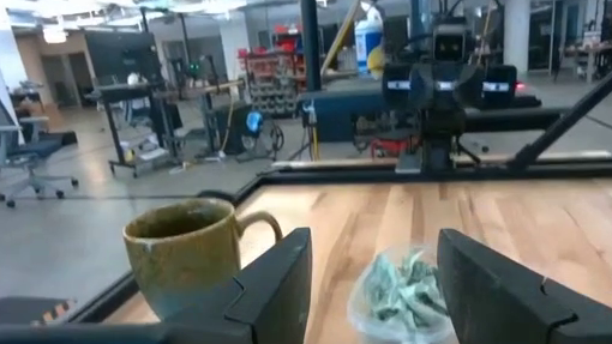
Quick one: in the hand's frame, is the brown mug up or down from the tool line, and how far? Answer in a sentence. On the wrist cam picture, the brown mug is away from where the fingers aim, vertically, by 110 millimetres down.
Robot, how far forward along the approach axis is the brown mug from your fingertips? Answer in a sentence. Along the tool axis, the brown mug sits beyond the tool tip by 174 millimetres.
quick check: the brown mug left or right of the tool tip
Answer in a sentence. To grasp the brown mug, the jaws have to slide left.
